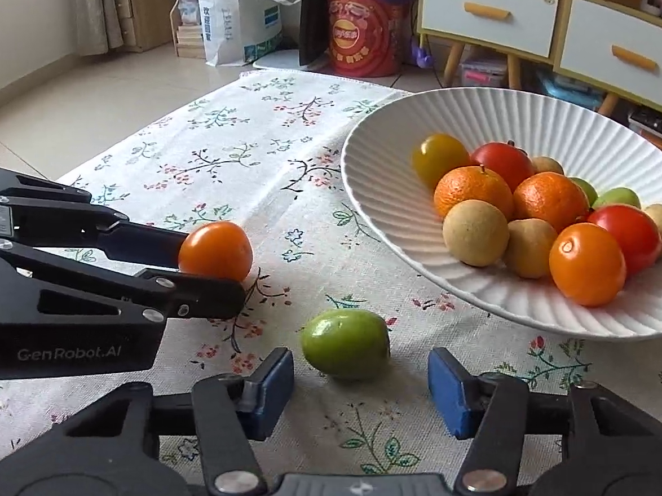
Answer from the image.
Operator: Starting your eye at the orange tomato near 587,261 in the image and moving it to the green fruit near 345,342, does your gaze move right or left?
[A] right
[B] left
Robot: [B]
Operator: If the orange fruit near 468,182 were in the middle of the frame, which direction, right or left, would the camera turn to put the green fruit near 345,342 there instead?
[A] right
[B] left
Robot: [B]
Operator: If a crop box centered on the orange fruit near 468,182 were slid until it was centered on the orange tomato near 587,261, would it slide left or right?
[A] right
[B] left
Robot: [A]
